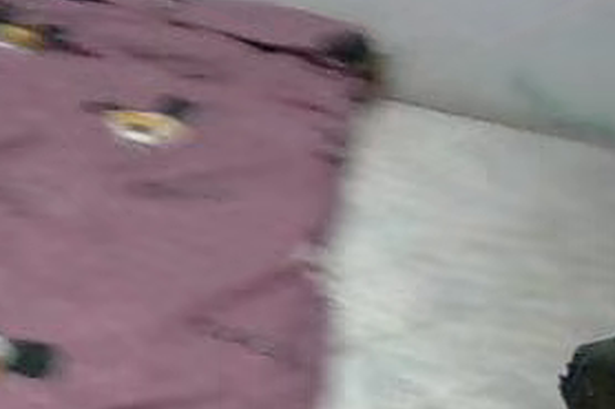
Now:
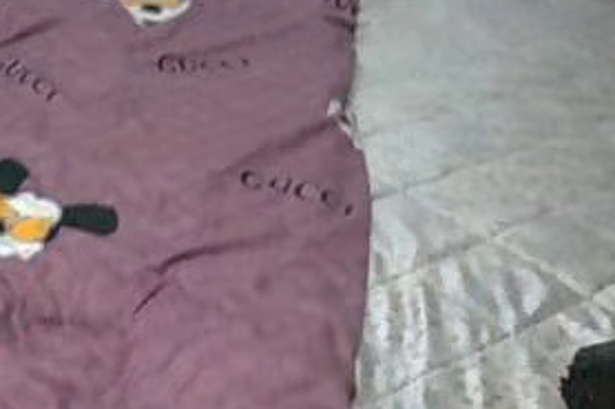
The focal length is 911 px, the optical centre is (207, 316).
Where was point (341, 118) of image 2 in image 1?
[308, 264]
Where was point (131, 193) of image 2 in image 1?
[77, 332]
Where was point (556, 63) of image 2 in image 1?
[549, 214]
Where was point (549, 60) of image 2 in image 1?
[542, 211]
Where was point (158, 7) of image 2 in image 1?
[145, 128]
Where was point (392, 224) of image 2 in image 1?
[346, 385]
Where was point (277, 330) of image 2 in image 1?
out of view
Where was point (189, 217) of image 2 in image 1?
[129, 365]
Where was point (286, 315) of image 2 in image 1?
out of view
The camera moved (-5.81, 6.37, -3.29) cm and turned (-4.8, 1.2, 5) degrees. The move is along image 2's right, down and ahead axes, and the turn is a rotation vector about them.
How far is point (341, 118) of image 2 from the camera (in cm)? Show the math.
Same point in image 1: (308, 264)
Lens distortion: small
With the camera's turn undone = (308, 264) rotated by (4.8, -1.2, -5) degrees = (281, 179)
Parallax in y = 179 - 118 = 61 px
Pixels from centre = 179 - 316 = -137 px
Depth = (focal length * move down - pixels from centre * move ahead) / parallax = (911 * 6.37 - (-137) * (-3.29)) / 61 = (5803.07 - 450.73) / 61 = 5352.34 / 61 = 87.7 cm
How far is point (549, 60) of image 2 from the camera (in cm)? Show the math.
Same point in image 1: (542, 211)
Lens distortion: small
With the camera's turn undone = (542, 211) rotated by (4.8, -1.2, -5) degrees = (511, 106)
Parallax in y = 106 - 60 = 46 px
Pixels from centre = 106 - 316 = -210 px
Depth = (focal length * move down - pixels from centre * move ahead) / parallax = (911 * 6.37 - (-210) * (-3.29)) / 46 = (5803.07 - 690.9) / 46 = 5112.17 / 46 = 111.1 cm
